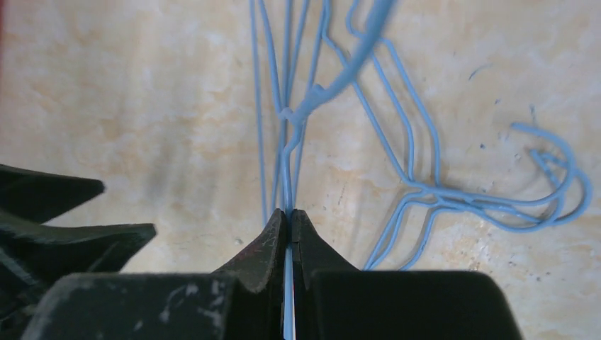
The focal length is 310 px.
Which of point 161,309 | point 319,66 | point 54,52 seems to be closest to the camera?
point 161,309

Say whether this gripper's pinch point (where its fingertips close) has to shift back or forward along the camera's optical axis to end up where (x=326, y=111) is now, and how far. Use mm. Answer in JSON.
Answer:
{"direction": "forward", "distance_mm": 123}

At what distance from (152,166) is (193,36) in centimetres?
14.5

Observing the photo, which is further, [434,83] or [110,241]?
[434,83]

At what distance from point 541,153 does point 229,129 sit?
0.263 metres

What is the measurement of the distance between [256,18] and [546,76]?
243 millimetres

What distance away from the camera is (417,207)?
253 mm

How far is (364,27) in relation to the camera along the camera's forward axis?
0.256 m

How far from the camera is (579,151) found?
0.714ft

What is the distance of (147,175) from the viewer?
1.109 ft

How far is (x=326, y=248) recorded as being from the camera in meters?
0.094

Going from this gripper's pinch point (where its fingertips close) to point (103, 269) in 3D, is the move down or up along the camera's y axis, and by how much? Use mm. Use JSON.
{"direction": "down", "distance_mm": 51}

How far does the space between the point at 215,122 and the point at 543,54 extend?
27.9 centimetres

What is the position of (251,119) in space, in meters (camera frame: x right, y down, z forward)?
(-0.047, -0.051, 0.295)

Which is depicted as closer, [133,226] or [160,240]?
[133,226]

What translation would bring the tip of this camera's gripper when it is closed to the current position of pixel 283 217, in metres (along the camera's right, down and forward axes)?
(-0.003, -0.002, -0.023)

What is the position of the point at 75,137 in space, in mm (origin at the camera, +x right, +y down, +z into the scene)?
(-274, -43, 368)

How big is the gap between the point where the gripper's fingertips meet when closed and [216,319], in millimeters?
118

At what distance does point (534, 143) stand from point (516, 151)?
13 millimetres

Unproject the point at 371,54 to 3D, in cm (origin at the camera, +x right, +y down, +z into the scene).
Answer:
(6.0, -9.8, 25.7)

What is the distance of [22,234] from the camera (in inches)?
6.27

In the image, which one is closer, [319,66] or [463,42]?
[463,42]

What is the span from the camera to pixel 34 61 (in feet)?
1.252

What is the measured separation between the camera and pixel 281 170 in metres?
0.289

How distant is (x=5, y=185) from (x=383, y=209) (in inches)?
11.74

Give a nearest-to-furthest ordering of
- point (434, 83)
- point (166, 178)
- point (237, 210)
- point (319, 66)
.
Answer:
1. point (434, 83)
2. point (319, 66)
3. point (237, 210)
4. point (166, 178)

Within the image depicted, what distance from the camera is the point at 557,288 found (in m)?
0.227
